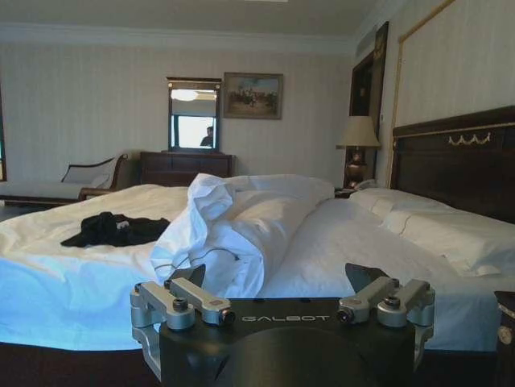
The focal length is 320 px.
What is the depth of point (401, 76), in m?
2.755
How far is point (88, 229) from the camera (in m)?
1.097
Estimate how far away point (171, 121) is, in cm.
434.7
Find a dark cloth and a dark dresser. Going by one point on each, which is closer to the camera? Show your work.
Dark cloth: pixel (105, 229), depth ≈ 110.8 cm
Dark dresser: pixel (163, 168), depth ≈ 401.3 cm
Comparison: 110.8 < 401.3
Closer to the camera: dark cloth
